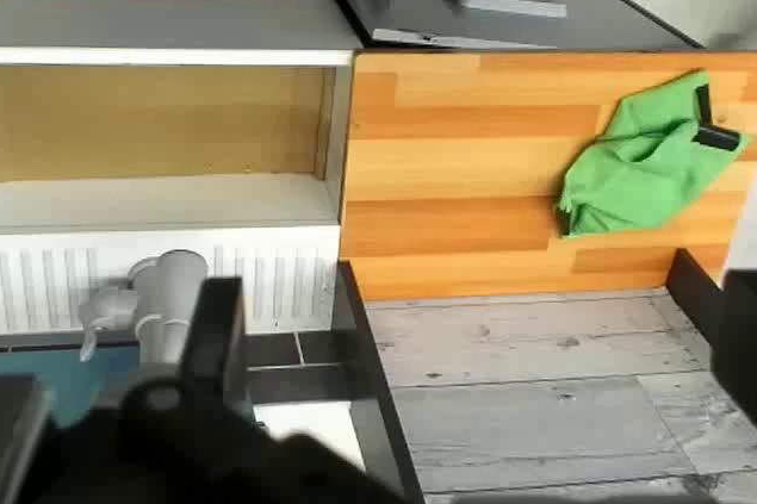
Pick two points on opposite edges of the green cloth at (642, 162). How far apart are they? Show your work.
True size ≈ 15.2 cm
Opposite edges: (561, 228), (696, 119)
Size in the image = √((696 − 561)² + (228 − 119)²) = 174 px
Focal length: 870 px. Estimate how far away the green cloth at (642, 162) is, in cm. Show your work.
Distance from the camera = focal length × true size / size in the image = 870 × 15.2 / 174 = 76.0 cm
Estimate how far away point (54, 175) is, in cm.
80.6
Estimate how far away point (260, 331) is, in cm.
84.5
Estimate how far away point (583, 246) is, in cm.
84.2
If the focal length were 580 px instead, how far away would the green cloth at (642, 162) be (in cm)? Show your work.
Distance from the camera = focal length × true size / size in the image = 580 × 15.2 / 174 = 50.7 cm
